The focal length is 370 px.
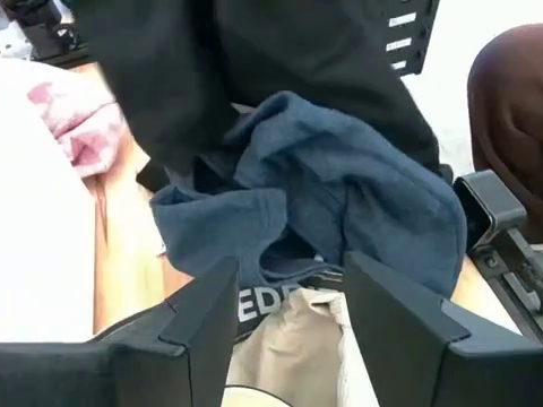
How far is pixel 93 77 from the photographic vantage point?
506 mm

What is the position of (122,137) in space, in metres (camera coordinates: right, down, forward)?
(-0.173, -0.077, 0.421)

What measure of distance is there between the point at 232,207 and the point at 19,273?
14.5cm

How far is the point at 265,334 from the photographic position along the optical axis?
22.1 cm

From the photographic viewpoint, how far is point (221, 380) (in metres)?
0.078

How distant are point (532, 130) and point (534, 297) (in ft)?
1.328

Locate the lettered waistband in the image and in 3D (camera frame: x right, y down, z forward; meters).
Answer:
(263, 301), at (-0.006, 0.063, 0.234)

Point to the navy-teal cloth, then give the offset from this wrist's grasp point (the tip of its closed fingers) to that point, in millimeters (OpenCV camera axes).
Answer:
(352, 193), offset (42, -26, 116)

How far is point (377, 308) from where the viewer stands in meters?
0.084

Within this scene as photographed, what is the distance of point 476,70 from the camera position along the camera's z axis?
600mm

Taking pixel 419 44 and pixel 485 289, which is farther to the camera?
pixel 419 44

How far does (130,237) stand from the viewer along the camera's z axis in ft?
1.121

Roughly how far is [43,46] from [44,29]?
0.022 meters

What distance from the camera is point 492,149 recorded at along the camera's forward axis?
0.642 meters

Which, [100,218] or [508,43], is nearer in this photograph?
[100,218]

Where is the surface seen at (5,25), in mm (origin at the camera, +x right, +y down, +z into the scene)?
(-346, -231, 465)

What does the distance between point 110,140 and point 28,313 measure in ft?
0.689

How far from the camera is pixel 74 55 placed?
51.5 centimetres

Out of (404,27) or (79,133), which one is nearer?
(79,133)
